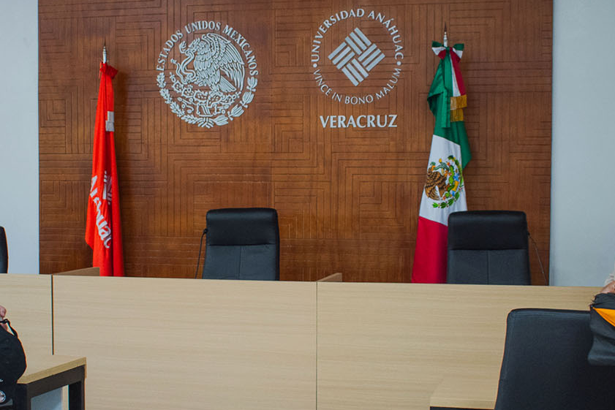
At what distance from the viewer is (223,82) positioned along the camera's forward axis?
6086 mm

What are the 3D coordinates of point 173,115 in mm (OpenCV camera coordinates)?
(-951, -628, 6163)

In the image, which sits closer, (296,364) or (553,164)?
(296,364)

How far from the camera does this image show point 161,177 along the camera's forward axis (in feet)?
20.3

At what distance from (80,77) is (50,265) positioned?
4.56 ft

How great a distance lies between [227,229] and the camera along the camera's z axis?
532 cm

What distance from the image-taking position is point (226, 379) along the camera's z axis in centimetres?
436

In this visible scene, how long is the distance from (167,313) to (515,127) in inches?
104

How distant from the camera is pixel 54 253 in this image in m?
6.34

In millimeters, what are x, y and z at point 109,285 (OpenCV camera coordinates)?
(-1042, 423, 4510)

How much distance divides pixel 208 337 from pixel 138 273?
1974 millimetres

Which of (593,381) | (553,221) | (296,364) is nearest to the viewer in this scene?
(593,381)

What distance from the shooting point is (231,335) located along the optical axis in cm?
436

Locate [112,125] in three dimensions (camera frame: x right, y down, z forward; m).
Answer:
(-1.37, -0.56, 6.09)

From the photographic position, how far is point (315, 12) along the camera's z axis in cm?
596

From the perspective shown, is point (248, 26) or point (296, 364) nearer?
point (296, 364)

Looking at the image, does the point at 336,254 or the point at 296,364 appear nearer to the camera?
the point at 296,364

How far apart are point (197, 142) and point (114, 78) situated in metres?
0.77

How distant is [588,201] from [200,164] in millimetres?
2599

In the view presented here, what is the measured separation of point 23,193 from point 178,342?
2.60 metres

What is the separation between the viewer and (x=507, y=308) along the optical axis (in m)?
4.14

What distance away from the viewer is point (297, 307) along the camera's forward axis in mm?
4322

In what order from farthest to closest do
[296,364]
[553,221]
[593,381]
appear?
[553,221]
[296,364]
[593,381]
